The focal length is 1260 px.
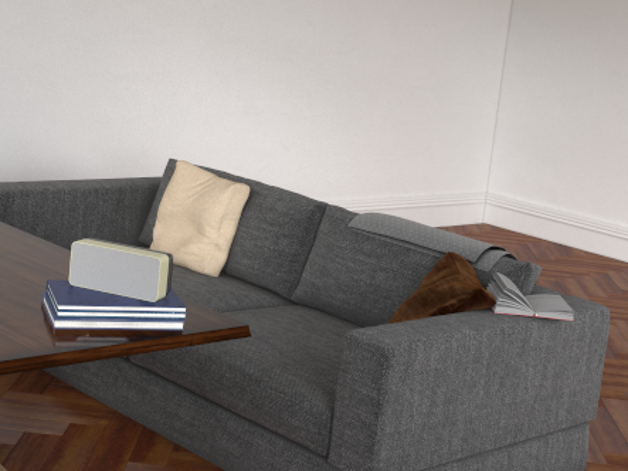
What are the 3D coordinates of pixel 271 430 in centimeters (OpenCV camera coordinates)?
(-14, 66, 430)

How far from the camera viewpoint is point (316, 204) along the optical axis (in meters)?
5.41

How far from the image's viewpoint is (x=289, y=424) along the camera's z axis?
13.6ft

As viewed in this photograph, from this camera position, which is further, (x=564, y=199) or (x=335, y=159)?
(x=564, y=199)

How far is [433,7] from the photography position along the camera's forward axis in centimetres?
890

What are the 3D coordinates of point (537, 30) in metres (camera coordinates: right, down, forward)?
(1.68, -1.54, 9.34)

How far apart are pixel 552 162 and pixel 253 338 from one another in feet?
16.9

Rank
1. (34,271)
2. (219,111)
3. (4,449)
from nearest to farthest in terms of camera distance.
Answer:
(34,271) < (4,449) < (219,111)

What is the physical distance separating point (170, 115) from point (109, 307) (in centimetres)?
428

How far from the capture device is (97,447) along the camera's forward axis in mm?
4507

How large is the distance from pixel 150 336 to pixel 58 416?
161cm

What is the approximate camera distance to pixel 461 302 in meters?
4.37

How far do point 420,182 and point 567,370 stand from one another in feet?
15.6

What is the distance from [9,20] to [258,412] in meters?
3.27

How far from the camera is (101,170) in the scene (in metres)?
7.26

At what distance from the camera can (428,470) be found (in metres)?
4.14

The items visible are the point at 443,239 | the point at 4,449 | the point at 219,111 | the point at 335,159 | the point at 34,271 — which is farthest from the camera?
the point at 335,159

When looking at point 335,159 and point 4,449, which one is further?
point 335,159

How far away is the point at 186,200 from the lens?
5.70 meters

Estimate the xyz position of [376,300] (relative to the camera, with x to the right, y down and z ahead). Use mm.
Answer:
(248, 255, 4991)

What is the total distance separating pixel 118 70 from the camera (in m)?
7.19

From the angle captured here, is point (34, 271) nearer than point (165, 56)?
Yes

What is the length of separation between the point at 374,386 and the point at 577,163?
565 centimetres
